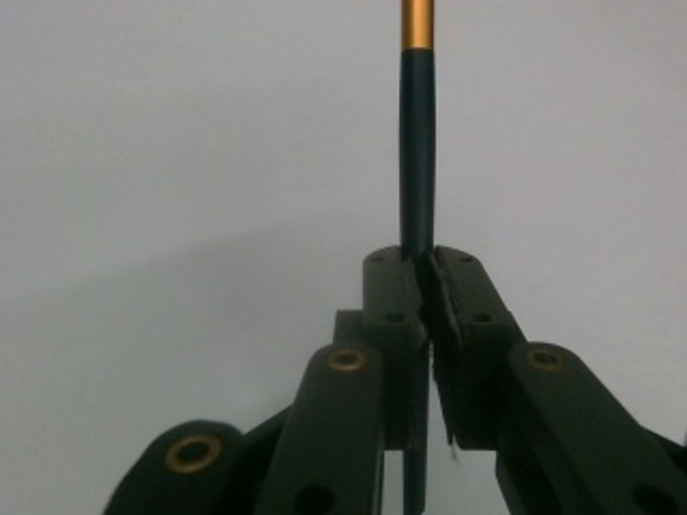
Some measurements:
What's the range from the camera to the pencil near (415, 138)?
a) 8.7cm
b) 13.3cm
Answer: a
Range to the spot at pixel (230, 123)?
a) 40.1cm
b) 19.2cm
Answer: b
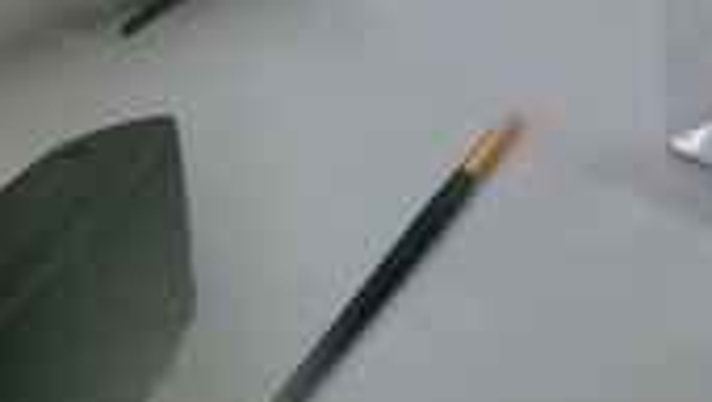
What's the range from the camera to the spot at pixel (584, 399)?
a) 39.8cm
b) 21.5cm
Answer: b
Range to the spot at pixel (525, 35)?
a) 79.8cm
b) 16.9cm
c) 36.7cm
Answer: c
